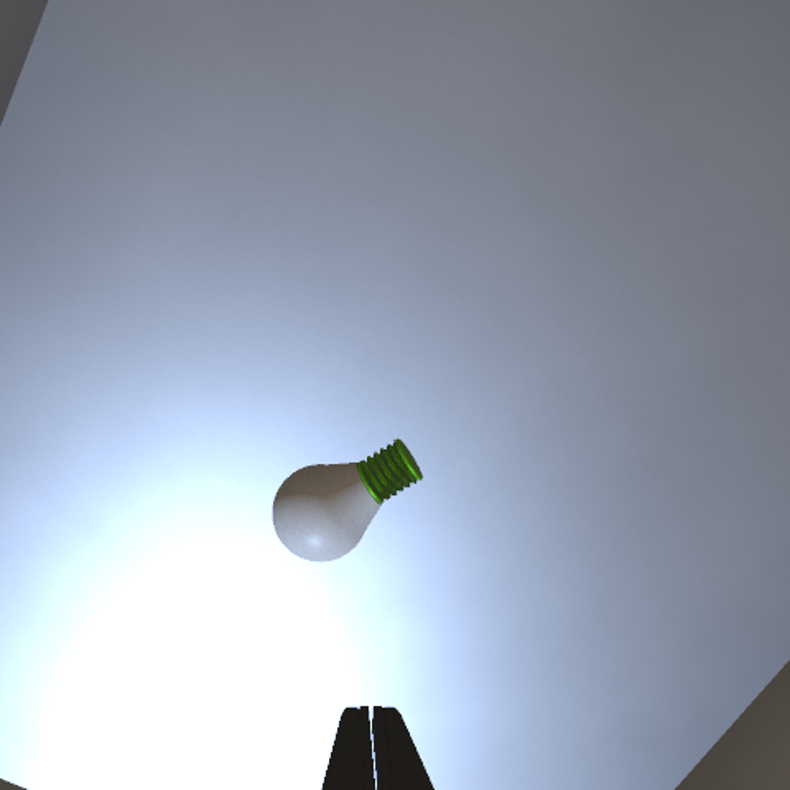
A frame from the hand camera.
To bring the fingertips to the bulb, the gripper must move 0.5cm to the left, 2.1cm up and 4.6cm forward.
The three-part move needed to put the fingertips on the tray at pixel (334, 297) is 0.5cm to the left, 6.6cm up and 6.6cm forward.
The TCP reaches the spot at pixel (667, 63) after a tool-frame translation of 6.8cm to the right, 11.8cm up and 6.4cm forward.
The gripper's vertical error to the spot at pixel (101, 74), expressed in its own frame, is 11.5cm up.
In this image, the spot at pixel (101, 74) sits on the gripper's left.
